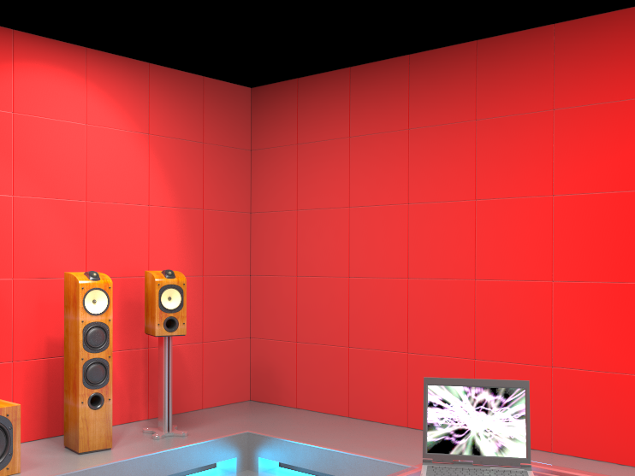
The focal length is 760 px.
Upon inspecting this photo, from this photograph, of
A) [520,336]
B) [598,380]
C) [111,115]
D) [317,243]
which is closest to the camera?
[598,380]

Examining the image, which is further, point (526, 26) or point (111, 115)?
point (111, 115)

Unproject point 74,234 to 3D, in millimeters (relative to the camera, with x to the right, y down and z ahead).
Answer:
(-1558, -21, 4854)

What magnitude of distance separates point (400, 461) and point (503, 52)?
2513mm

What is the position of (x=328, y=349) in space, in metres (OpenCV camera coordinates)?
(0.08, 0.82, 5.51)

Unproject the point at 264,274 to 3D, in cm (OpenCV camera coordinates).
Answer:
(-41, 29, 594)

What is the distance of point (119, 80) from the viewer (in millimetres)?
5146

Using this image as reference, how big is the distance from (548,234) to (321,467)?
1922 millimetres

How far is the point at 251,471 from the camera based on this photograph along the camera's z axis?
4857mm

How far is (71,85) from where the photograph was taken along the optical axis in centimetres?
487

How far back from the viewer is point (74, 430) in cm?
433

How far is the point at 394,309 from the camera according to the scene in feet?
16.9

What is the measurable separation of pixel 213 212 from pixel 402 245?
5.02ft

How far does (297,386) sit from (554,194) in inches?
94.9

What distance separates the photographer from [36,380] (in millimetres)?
4624

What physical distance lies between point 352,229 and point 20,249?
2.21m

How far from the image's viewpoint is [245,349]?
236 inches

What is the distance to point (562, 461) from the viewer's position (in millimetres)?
4216

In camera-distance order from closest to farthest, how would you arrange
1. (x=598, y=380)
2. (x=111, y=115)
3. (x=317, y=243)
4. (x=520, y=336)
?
(x=598, y=380), (x=520, y=336), (x=111, y=115), (x=317, y=243)

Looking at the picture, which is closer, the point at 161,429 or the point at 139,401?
the point at 161,429

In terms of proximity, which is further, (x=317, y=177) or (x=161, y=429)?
(x=317, y=177)

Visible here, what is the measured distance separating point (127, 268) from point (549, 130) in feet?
9.40

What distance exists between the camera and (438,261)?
493 centimetres
